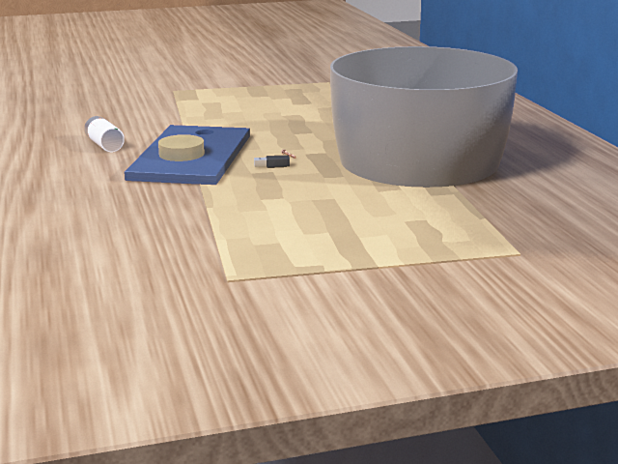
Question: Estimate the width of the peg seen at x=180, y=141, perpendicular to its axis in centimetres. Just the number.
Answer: 4.4

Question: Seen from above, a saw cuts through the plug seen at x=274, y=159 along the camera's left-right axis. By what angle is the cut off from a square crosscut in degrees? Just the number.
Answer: 82

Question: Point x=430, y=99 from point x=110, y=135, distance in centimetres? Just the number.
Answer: 33.9

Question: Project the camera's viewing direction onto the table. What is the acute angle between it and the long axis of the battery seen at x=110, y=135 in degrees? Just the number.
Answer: 30

